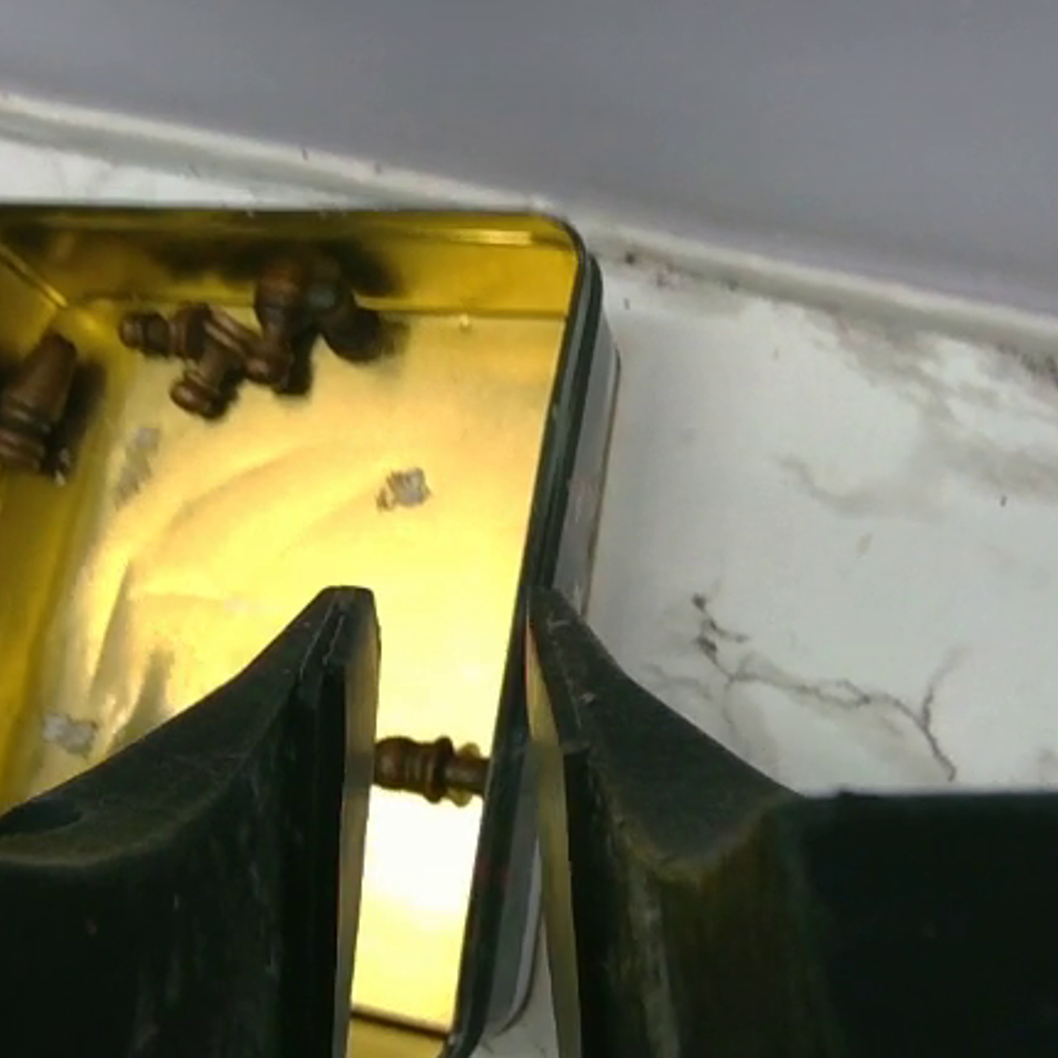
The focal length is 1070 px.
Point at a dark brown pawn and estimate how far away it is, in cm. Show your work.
Pixel: (33, 394)
Opposite edges: (5, 464), (61, 338)
Size in pixels = sqrt((61 - 5)^2 + (464 - 338)^2) = 138 px
Actual size ≈ 3.7 cm
Distance from the camera = focal length * actual size / size in pixels = 1070 * 3.7 / 138 = 28.7 cm
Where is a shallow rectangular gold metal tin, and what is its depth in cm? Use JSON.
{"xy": [33, 608], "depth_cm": 28.4}
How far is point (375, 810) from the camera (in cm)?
24.6
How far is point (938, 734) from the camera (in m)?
0.226
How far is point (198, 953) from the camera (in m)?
0.060
